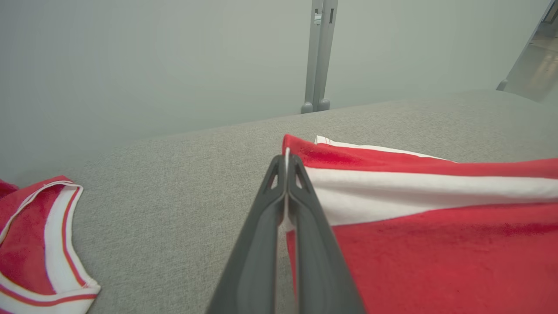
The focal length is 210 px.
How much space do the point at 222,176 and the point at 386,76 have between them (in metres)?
0.714

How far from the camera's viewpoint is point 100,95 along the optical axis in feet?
1.613

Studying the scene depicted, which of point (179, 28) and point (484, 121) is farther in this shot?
point (179, 28)

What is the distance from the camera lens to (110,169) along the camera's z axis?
0.265 metres

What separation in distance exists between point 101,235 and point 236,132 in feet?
0.681

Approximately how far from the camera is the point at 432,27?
0.675 m

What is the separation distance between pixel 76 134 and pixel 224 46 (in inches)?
17.45

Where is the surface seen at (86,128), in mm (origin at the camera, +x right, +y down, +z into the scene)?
(-493, -54, 522)

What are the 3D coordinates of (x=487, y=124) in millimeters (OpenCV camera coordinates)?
(358, -44, 350)

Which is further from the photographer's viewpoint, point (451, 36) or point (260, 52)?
point (451, 36)

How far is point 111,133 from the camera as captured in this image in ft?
1.803

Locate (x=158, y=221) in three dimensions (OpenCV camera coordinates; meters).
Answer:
(-0.117, 0.070, 0.202)

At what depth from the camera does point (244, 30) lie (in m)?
0.512

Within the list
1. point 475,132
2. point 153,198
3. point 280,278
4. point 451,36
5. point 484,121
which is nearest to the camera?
point 280,278

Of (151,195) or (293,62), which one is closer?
(151,195)

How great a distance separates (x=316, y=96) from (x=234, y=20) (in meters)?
0.331

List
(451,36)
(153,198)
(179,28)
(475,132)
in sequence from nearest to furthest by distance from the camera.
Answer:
(153,198) < (475,132) < (179,28) < (451,36)

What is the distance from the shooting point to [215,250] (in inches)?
7.06

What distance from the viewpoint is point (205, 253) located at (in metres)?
0.178

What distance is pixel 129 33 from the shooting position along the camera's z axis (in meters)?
0.443

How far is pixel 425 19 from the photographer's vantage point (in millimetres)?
653

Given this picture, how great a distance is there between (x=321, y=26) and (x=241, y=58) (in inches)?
9.19

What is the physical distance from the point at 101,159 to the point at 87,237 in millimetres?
134
